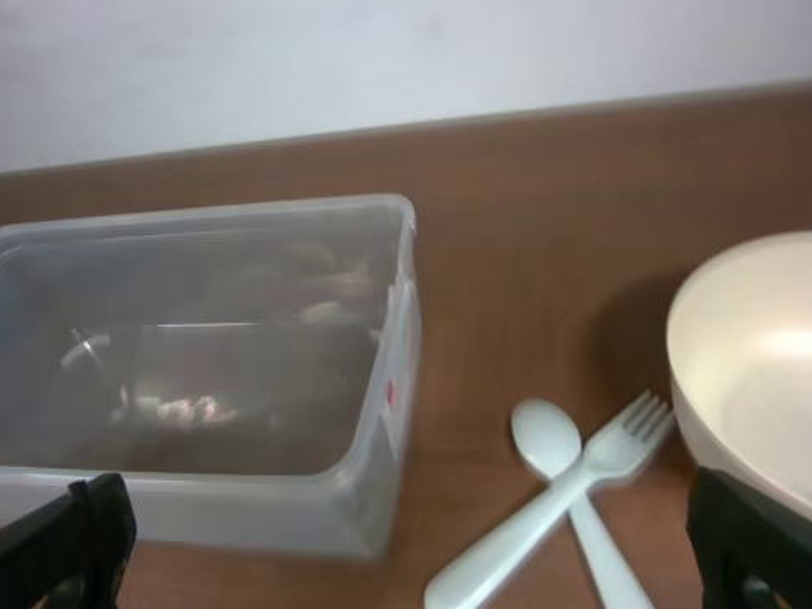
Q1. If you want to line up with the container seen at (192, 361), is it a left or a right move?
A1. I'm going with left.

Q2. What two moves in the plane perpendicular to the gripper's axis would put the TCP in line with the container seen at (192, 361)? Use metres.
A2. Move the gripper 0.151 metres to the left and 0.134 metres down.

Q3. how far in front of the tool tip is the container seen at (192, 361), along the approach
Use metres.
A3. About 0.274 metres.

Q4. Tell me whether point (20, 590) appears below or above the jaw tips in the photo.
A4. Point (20, 590) appears below the jaw tips in the photo.

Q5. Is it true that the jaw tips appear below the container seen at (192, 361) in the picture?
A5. Yes.

